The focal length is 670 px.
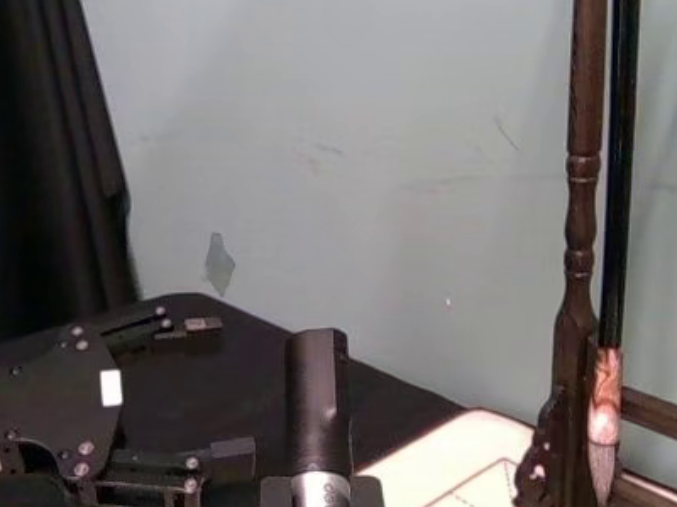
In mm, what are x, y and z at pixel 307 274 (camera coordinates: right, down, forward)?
(-30, 20, 625)

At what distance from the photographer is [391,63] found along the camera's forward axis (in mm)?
486

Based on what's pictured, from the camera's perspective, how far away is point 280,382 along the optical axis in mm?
553

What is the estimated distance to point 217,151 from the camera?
68.2 cm

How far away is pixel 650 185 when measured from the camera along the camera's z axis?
36.7 centimetres

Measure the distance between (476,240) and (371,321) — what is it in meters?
0.140

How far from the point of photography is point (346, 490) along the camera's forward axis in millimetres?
156

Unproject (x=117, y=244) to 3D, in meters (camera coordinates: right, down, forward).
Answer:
(-0.292, -0.012, 0.865)

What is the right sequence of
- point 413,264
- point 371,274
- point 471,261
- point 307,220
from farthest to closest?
point 307,220
point 371,274
point 413,264
point 471,261

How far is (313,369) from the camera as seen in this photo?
0.569ft

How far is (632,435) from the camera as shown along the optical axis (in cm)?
40.3

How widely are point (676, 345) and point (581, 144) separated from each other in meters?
0.166

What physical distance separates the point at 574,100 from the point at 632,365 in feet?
0.650

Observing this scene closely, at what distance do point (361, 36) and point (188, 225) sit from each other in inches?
13.93

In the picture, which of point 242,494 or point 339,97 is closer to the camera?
point 242,494

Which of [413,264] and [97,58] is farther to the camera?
[97,58]

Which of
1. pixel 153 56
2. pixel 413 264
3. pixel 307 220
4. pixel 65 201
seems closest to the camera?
pixel 413 264

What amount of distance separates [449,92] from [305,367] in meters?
0.323

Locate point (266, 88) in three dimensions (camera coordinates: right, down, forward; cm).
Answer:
(-6.5, -14.6, 59.7)

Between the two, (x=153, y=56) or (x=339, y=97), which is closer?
(x=339, y=97)

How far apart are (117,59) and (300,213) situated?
35.3 centimetres

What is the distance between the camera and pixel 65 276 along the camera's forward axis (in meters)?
0.833

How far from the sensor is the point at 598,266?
36.4cm
